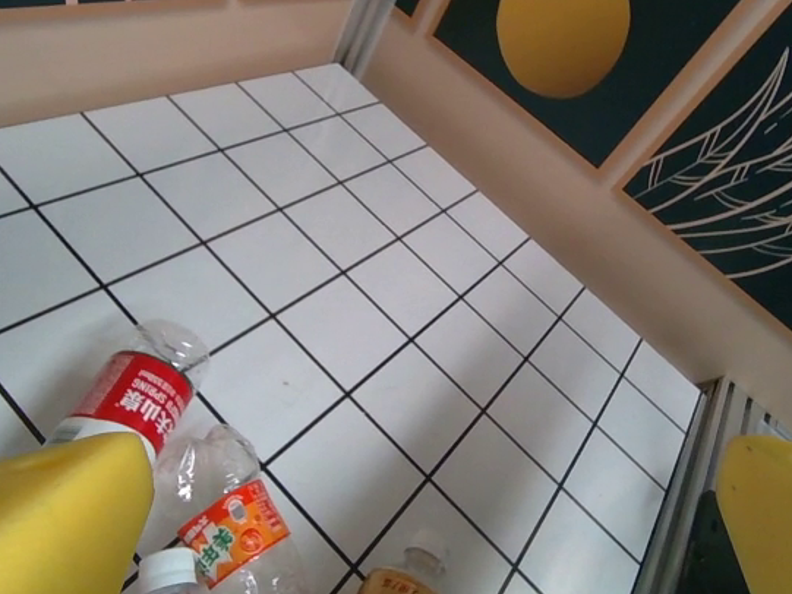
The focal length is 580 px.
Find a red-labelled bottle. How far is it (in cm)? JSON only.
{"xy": [147, 384], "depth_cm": 37.7}
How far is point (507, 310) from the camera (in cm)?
68.3
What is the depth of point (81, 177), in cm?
53.7
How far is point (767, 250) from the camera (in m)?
0.71
